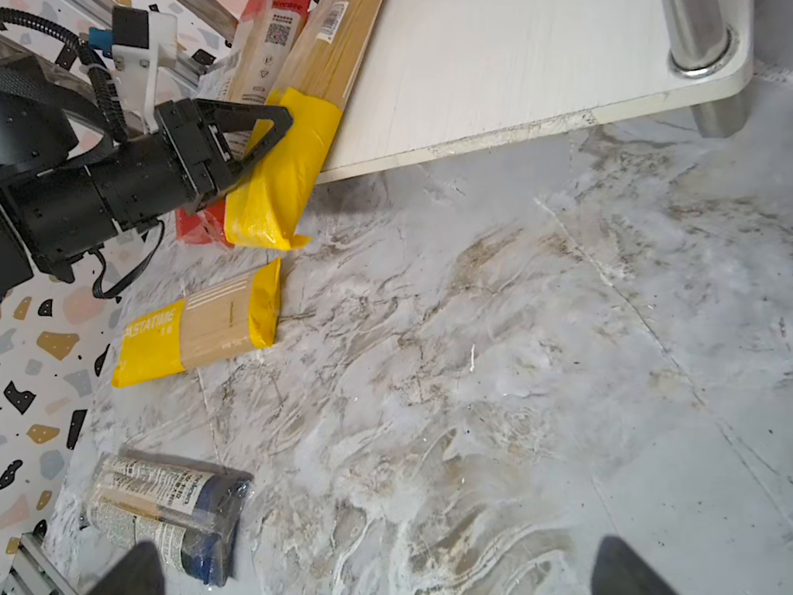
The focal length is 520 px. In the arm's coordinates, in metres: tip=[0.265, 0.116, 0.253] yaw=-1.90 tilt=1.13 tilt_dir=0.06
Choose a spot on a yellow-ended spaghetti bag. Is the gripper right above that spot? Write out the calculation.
Yellow-ended spaghetti bag: pixel (314, 84)
Going straight down, the gripper lands at: (679, 579)
Offset right in the image ≈ -0.169 m
Offset up in the image ≈ 0.351 m
Image right, in the arm's axes = (cos(yaw), sin(yaw)) = (cos(-1.90), sin(-1.90)) = (-0.323, -0.946)
Image up, in the arm's axes = (-sin(yaw), cos(yaw)) = (0.946, -0.323)
Move = offset right · image right + offset up · image up = -0.169 · (-0.323, -0.946) + 0.351 · (0.946, -0.323) = (0.387, 0.047) m
Target = tip + move = (0.265, 0.116) + (0.387, 0.047) = (0.652, 0.163) m
Length of the move = √(0.387² + 0.047²) = 0.390 m
Lined up (within 0.02 m)? 0.390 ≥ 0.02, so no
